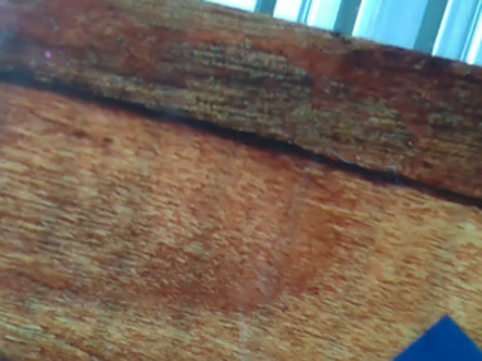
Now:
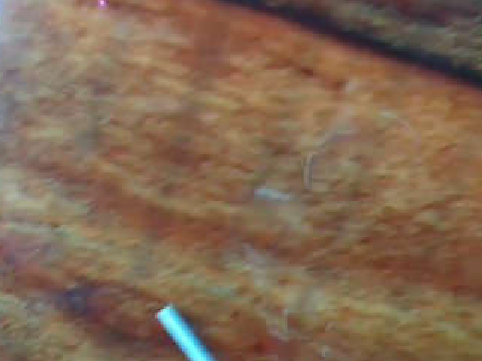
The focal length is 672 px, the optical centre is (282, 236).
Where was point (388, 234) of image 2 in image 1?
[163, 267]
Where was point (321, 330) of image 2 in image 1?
[118, 356]
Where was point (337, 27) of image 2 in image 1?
[97, 98]
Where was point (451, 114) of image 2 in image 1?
[199, 160]
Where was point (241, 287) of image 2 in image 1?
[45, 325]
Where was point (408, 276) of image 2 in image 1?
[184, 300]
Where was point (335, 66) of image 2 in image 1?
[100, 127]
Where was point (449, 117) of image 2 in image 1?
[198, 163]
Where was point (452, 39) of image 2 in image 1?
[193, 98]
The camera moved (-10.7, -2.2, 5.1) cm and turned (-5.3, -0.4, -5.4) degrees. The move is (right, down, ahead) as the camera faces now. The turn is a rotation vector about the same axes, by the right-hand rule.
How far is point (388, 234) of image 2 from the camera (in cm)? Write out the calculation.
Match in image 1: (163, 267)
Lens distortion: small
Corrected for the turn = (163, 267) rotated by (5.3, 0.4, 5.4) degrees = (168, 194)
Shift in x = 168 − 388 = -220 px
Pixels from centre = 168 − 282 = -114 px
Depth = (focal length × move right − pixels from centre × move ahead) / shift = (672 × (-10.7) − (-114) × 5.1) / (-220) = (-7190.4 − (-581.4)) / (-220) = -6609 / (-220) = 30.0 cm
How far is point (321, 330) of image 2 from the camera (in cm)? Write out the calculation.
Match in image 1: (118, 356)
Lens distortion: small
Corrected for the turn = (118, 356) rotated by (5.3, 0.4, 5.4) degrees = (117, 277)
Shift in x = 117 − 321 = -204 px
Pixels from centre = 117 − 282 = -165 px
Depth = (focal length × move right − pixels from centre × move ahead) / shift = (672 × (-10.7) − (-165) × 5.1) / (-204) = (-7190.4 − (-841.5)) / (-204) = -6348.9 / (-204) = 31.1 cm
